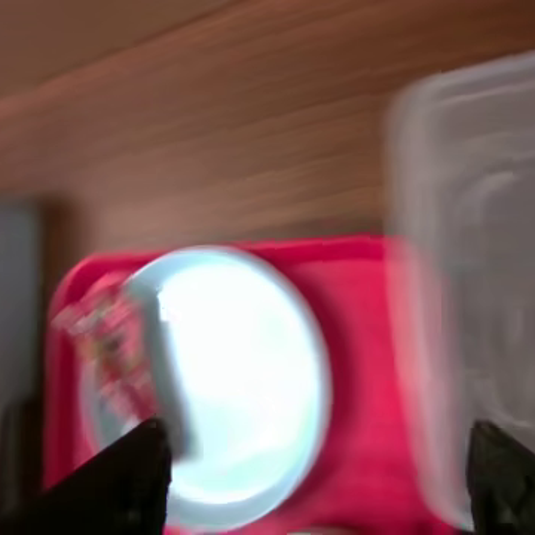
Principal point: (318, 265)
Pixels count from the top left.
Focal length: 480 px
Operator: so where's the wrapper relative to the camera? x, y, z please, in m, axes x forward, y right, z down.
Robot: (0.342, -0.150, 0.060)
